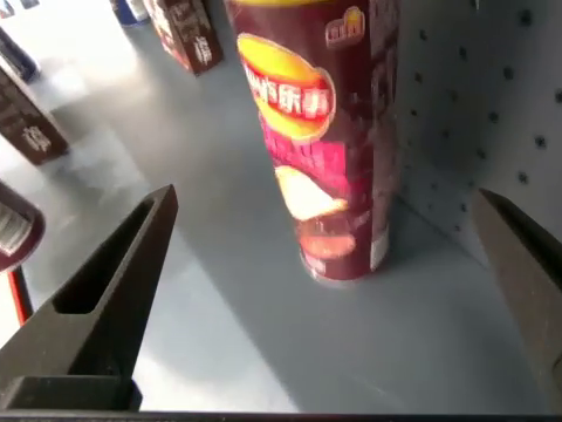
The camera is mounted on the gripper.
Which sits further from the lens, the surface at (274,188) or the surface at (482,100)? The surface at (274,188) is the more distant one.
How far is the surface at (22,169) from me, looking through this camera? That's 463 mm.
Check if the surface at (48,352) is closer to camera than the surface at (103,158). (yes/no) yes
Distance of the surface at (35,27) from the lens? It's 707 mm away.
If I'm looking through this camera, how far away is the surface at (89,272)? The surface at (89,272) sits about 87 mm away.
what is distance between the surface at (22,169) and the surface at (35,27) Roughly 400 mm.
